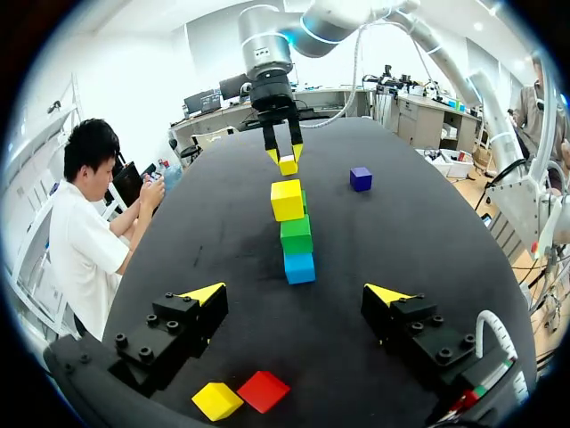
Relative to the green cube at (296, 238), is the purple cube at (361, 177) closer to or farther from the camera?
farther

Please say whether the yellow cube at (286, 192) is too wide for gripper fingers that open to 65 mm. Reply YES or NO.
NO

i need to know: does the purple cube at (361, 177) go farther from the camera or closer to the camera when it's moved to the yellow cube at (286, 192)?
closer

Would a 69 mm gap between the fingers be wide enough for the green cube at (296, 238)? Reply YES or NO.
YES

